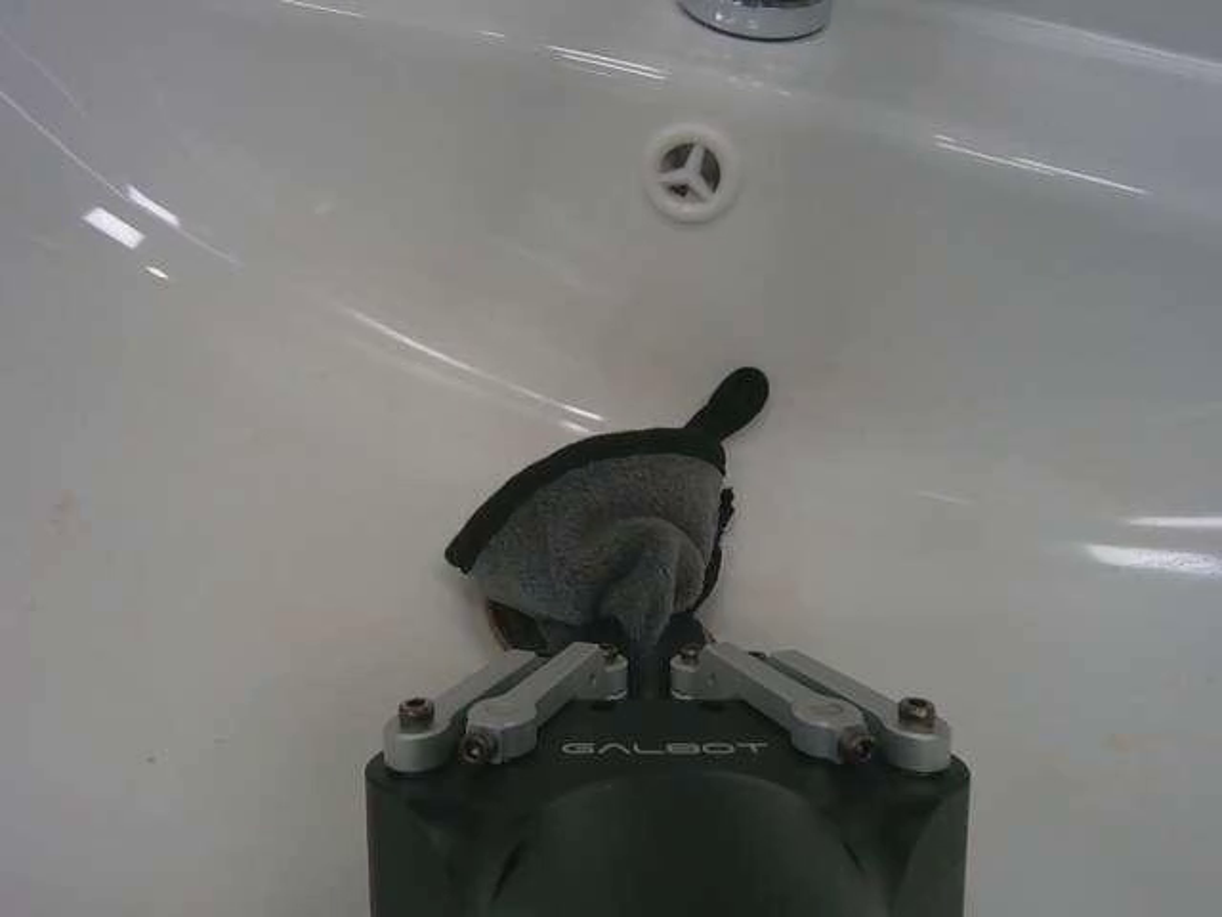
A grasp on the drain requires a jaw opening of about 2.7 cm.
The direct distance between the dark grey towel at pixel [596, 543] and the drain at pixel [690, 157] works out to 11.7 cm.
